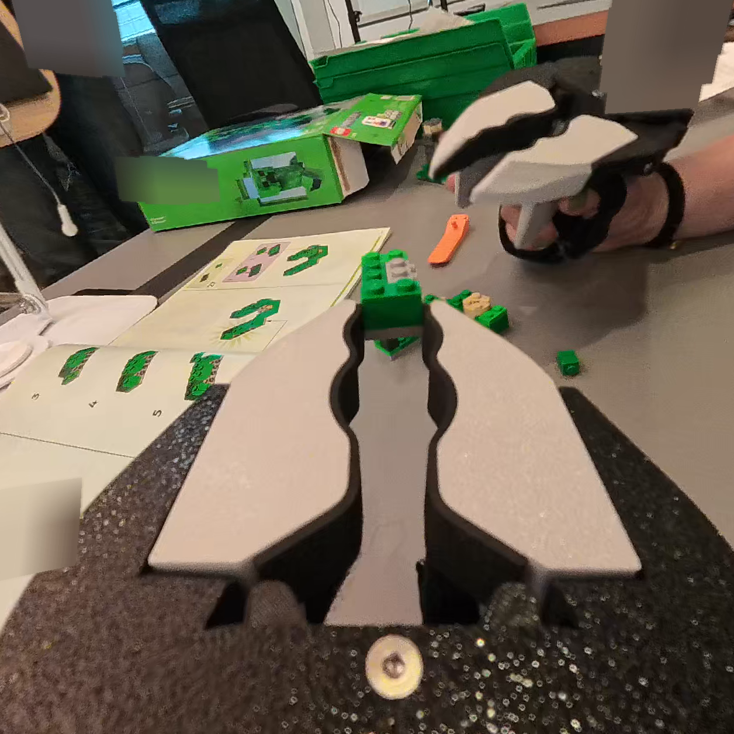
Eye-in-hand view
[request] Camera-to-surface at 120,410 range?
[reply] Roughly 26.9 cm.
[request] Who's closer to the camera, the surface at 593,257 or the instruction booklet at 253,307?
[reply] The surface at 593,257 is nearer the lens.
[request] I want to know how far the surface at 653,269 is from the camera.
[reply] Roughly 28.4 cm.
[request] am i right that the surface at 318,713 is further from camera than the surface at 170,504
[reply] No.
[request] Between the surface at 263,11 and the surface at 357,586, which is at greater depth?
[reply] The more distant is the surface at 263,11.
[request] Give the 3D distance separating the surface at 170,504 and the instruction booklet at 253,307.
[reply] About 31.1 cm apart.
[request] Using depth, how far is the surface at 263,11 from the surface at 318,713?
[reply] About 174.7 cm, straight-line.
